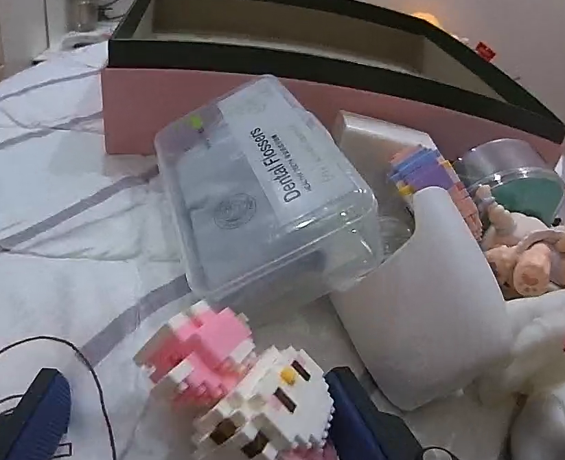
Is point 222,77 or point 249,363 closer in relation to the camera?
point 249,363

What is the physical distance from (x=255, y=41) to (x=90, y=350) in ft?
1.095

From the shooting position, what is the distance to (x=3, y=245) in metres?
0.131

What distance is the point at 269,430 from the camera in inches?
3.14

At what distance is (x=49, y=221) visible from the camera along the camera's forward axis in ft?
0.479

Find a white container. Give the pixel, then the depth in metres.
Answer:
(421,313), 0.114 metres

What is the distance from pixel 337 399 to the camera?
9.7cm

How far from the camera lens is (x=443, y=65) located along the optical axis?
0.371 metres

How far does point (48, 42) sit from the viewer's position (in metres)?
1.031

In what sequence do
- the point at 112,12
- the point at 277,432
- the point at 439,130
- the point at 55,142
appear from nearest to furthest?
the point at 277,432 < the point at 55,142 < the point at 439,130 < the point at 112,12

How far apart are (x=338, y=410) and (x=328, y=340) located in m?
0.040

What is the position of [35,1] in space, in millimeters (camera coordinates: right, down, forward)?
(-637, -657, 902)

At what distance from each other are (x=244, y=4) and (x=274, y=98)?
0.867 ft

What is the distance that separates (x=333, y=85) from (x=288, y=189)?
3.57 inches

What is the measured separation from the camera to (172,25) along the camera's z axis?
0.355 m

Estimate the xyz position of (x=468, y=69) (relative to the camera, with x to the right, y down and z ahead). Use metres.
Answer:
(0.172, -0.142, 0.334)

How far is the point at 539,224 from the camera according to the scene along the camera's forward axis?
0.167 m
